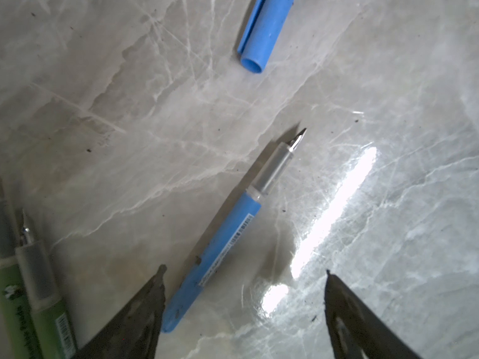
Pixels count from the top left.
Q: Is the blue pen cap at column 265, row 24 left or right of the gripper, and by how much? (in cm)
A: 1.2 centimeters right
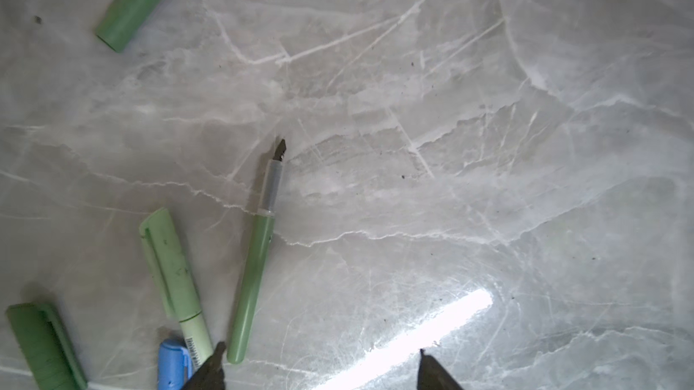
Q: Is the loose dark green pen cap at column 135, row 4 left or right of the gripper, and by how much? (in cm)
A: 9.9 centimeters left
